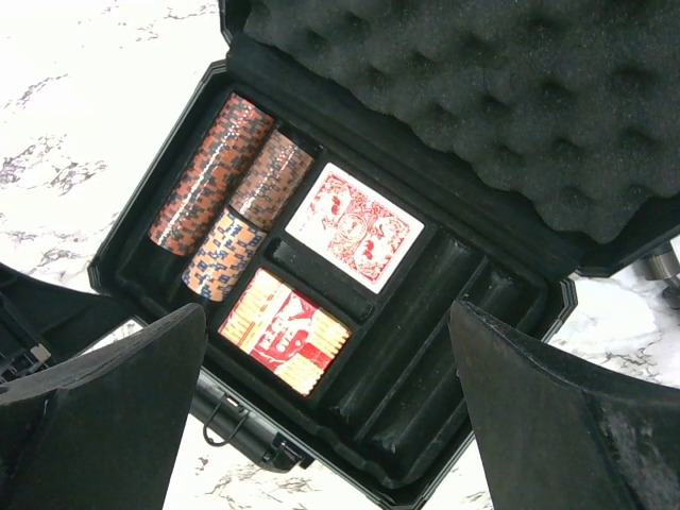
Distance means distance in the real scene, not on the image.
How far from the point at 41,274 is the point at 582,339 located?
49.1cm

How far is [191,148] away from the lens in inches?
12.76

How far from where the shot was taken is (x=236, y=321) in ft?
1.09

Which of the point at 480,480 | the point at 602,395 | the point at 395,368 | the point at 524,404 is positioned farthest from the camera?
the point at 480,480

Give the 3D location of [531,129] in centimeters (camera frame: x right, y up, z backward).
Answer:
(11.2, 7.7, -24.6)

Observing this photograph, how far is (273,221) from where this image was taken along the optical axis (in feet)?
1.08

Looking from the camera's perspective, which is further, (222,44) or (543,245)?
(222,44)

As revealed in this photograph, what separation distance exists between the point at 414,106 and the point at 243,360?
0.758 ft

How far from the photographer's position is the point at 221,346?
0.34 m

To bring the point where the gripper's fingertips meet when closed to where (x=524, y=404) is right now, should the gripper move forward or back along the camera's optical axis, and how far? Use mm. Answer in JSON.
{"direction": "back", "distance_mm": 61}

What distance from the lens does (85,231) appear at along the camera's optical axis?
1.279 feet

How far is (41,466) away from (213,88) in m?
0.29

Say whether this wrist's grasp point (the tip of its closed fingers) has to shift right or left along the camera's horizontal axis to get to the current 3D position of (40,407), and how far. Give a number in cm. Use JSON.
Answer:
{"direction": "left", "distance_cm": 4.5}

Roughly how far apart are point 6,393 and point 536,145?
0.27 m

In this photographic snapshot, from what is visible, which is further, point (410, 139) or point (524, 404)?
point (410, 139)

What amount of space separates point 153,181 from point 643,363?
16.33 inches

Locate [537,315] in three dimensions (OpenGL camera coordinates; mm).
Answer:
(136, -40, -292)

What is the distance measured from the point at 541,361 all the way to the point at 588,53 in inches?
7.52

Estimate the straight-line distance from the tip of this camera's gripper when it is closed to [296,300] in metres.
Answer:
0.18

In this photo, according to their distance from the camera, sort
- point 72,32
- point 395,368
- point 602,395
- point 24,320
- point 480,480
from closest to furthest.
1. point 602,395
2. point 24,320
3. point 395,368
4. point 480,480
5. point 72,32

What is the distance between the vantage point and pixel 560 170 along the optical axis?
0.26 meters

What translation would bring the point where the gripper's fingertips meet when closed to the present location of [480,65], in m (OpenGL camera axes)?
(0.083, 0.128, -0.084)

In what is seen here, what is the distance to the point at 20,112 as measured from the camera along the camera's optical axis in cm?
39.6

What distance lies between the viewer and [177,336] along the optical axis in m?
0.12

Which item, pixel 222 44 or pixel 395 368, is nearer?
pixel 395 368

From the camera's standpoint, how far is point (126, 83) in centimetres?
37.9

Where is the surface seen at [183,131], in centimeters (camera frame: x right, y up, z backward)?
(-12.2, 9.6, -31.5)
